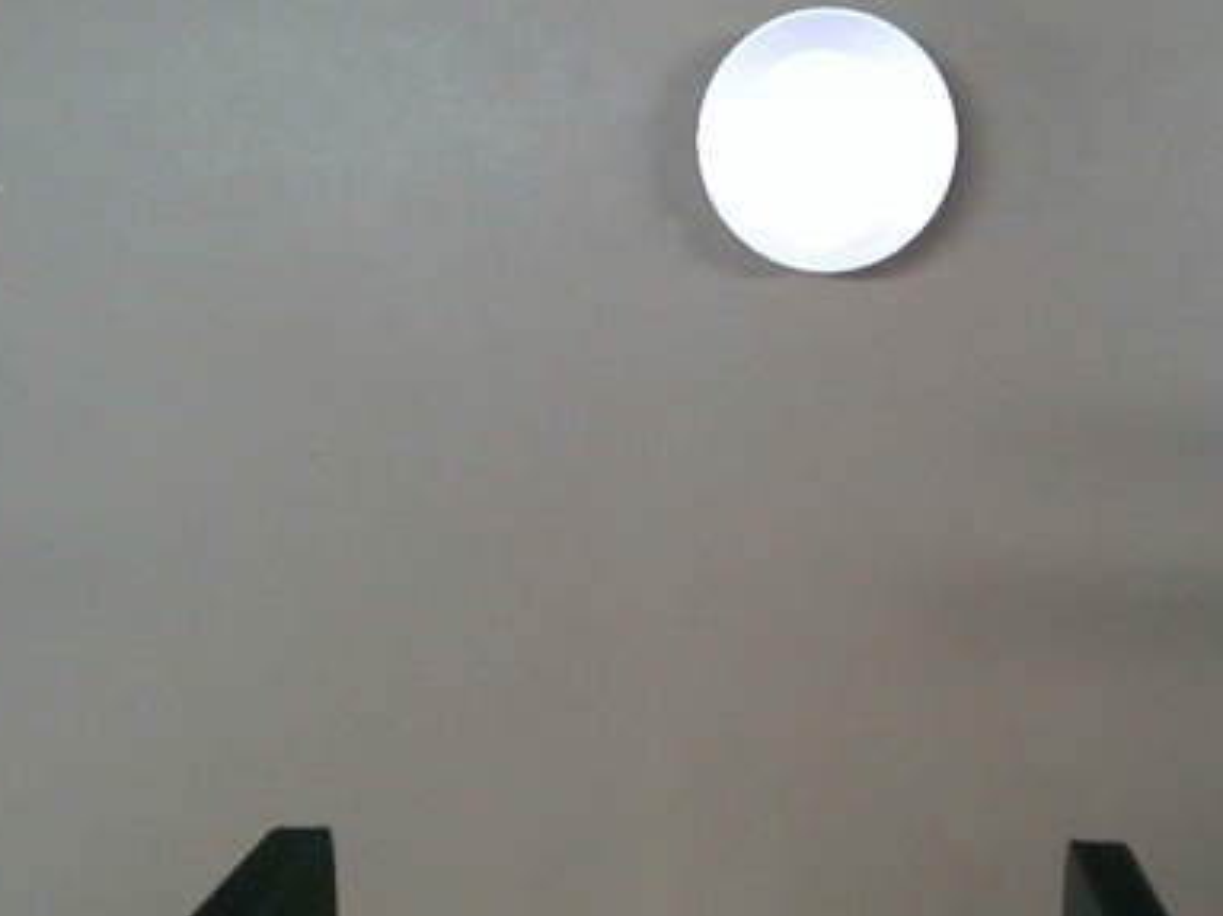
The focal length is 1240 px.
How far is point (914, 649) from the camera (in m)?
0.654
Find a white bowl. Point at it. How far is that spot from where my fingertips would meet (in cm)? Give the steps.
Where the fingertips would meet: at (701, 912), depth: about 16.4 cm
White bowl: at (828, 135), depth: about 61.1 cm
Forward = object depth - fingertip depth = 61.1 - 16.4 = 44.7 cm
Right of the fingertips: about 3.5 cm
Down from the fingertips: about -21.5 cm
Straight-line distance = sqrt(forward^2 + right^2 + down^2) = sqrt(44.7^2 + 3.5^2 + (-21.5)^2) = 49.7 cm
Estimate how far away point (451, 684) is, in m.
0.668
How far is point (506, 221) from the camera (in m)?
0.628
